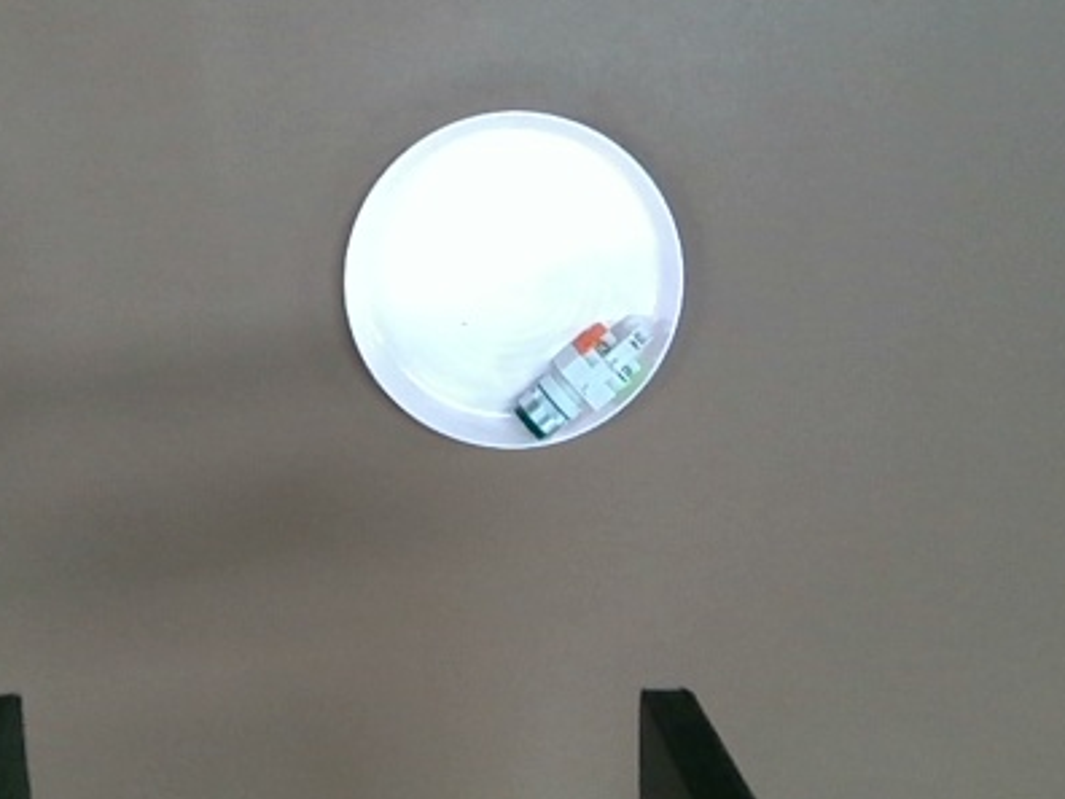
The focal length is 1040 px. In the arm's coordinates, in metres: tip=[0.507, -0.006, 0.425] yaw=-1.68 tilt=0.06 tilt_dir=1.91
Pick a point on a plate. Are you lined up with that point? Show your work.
Plate: at (512, 232)
Spot straight below the gripper: (415, 329)
Error right in the picture ≈ 0.055 m
Error up in the picture ≈ 0.053 m
Picture right, in the arm's axes = (cos(yaw), sin(yaw)) = (cos(-1.68), sin(-1.68)) = (-0.109, -0.994)
Picture up, in the arm's axes = (-sin(yaw), cos(yaw)) = (0.994, -0.109)
Move = error right × picture right + error up × picture up = 0.055 × (-0.109, -0.994) + 0.053 × (0.994, -0.109) = (0.047, -0.060) m
Target = tip + move = (0.507, -0.006) + (0.047, -0.060) = (0.554, -0.066) m
Distance to move = √(0.047² + (-0.060)²) = 0.076 m
Lined up (within 0.02 m)? 0.076 ≥ 0.02, so no
